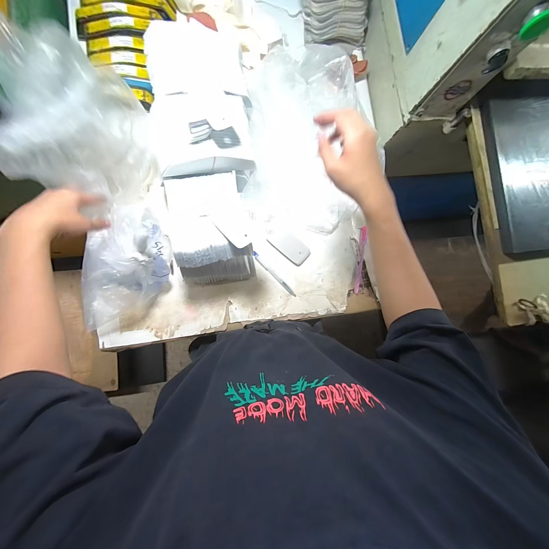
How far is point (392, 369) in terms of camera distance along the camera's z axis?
32.4 centimetres

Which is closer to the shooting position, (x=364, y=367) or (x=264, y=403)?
(x=264, y=403)

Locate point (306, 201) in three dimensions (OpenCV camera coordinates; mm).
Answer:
(78, -176, 585)

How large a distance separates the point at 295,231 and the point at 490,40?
17.19 inches

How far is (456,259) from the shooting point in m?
1.56

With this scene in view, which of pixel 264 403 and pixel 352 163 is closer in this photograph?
pixel 264 403

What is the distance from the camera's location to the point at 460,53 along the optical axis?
395mm

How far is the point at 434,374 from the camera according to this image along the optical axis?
29.4 centimetres

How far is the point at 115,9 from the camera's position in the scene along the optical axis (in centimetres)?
55.0

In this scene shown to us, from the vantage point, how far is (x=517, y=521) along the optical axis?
170 millimetres

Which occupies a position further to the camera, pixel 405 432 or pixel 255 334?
pixel 255 334

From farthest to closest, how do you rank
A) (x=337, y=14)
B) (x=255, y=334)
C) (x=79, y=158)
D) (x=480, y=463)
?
(x=337, y=14), (x=79, y=158), (x=255, y=334), (x=480, y=463)

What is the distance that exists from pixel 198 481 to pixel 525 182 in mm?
756

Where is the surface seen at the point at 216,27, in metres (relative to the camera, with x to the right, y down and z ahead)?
(-0.137, -0.583, 0.571)

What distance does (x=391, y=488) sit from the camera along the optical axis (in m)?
0.18

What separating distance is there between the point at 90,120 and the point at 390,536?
0.60m

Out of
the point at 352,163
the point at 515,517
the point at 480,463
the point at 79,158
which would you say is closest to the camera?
the point at 515,517

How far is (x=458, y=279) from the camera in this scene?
1604mm

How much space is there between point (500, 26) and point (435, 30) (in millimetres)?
120

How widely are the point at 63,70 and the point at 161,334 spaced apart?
489 millimetres

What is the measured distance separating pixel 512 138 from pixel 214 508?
768mm

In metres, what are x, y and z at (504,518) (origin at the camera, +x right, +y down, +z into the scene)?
(0.163, 0.173, 0.172)

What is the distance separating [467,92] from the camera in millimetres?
471
